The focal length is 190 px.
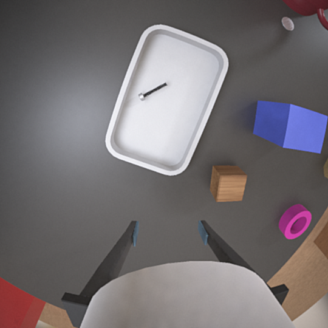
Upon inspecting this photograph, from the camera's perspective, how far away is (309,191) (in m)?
0.21

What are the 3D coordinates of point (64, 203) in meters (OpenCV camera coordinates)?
(-0.126, 0.050, 0.210)

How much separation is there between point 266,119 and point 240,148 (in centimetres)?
4.4

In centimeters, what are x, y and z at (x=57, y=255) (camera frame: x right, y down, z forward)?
(-17.3, 14.9, 24.5)

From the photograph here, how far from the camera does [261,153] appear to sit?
193 millimetres

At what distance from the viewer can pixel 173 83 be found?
164 mm

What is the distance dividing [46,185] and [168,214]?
6.19 inches

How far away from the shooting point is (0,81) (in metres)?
0.15

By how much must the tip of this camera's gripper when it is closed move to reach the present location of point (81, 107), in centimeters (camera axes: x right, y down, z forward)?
(-8.9, -11.3, 1.0)

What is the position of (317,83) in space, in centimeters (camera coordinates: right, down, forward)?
(19.5, -10.1, 16.3)

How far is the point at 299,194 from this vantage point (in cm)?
21.5

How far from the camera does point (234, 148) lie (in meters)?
0.19

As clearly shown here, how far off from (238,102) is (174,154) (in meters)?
0.09

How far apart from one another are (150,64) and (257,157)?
151mm

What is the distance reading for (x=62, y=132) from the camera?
0.18 meters

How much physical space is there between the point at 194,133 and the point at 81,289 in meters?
0.35

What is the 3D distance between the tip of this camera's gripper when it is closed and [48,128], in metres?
0.16

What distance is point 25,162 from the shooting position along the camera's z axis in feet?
0.62

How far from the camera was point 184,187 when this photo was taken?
0.672 ft

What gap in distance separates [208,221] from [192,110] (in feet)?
0.45
